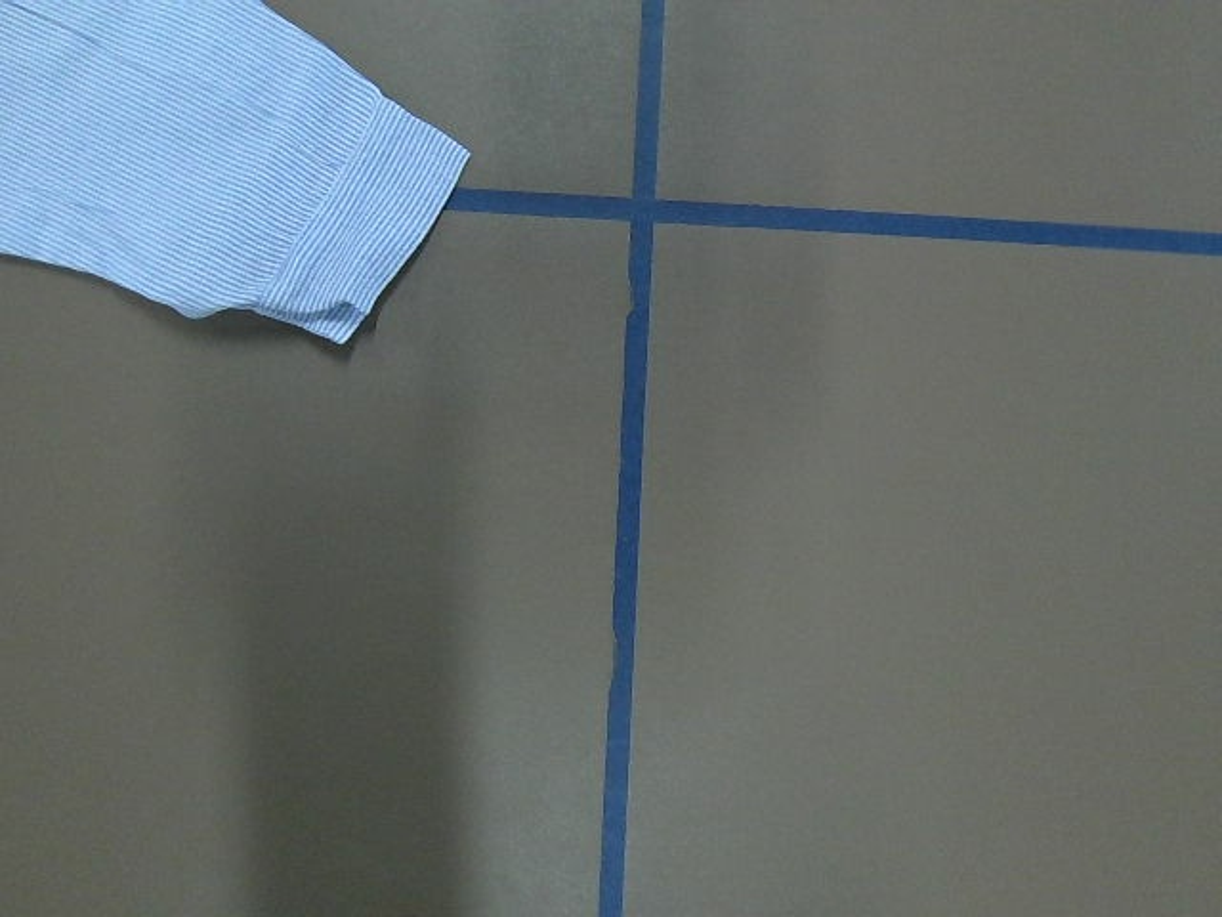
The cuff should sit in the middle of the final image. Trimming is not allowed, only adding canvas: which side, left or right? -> left
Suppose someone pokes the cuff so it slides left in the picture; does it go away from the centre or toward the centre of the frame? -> away from the centre
